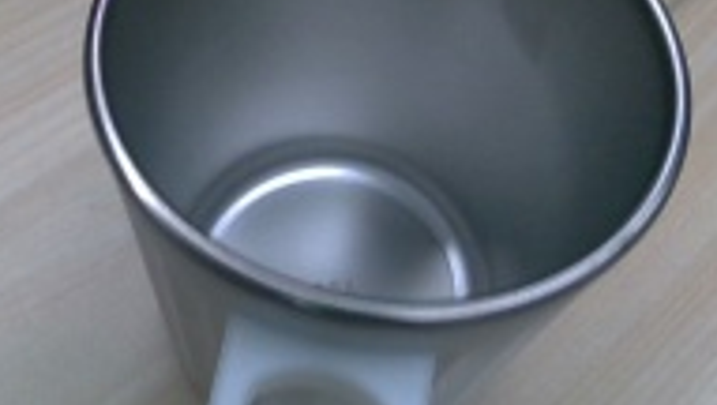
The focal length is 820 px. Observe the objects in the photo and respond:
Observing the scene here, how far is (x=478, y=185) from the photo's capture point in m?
0.180

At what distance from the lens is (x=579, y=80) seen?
150 millimetres

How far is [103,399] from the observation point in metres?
0.189

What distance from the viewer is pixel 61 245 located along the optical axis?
20.4 centimetres

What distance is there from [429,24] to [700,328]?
108 mm

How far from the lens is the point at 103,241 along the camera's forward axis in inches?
8.10

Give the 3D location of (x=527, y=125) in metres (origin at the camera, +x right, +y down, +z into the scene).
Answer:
(0.033, -0.016, 0.164)

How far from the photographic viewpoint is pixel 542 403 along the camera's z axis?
0.201 metres

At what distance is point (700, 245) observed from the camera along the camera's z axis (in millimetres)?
225

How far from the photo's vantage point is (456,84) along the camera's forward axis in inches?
6.73

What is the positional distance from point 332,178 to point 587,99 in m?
0.068

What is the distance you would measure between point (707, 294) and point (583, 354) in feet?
0.126

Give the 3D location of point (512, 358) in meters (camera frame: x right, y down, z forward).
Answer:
(0.036, 0.037, 0.205)

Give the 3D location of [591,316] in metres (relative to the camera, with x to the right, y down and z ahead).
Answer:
(0.057, 0.028, 0.212)

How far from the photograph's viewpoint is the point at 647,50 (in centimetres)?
13.5
